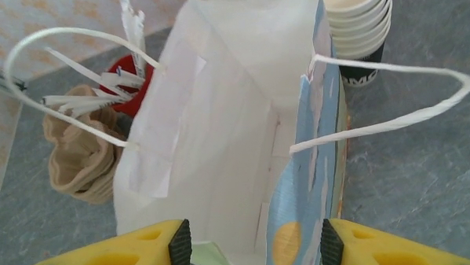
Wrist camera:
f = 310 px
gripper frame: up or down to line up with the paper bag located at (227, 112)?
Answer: down
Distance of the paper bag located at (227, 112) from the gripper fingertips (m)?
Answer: around 0.256 m
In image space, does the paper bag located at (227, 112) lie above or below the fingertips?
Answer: above
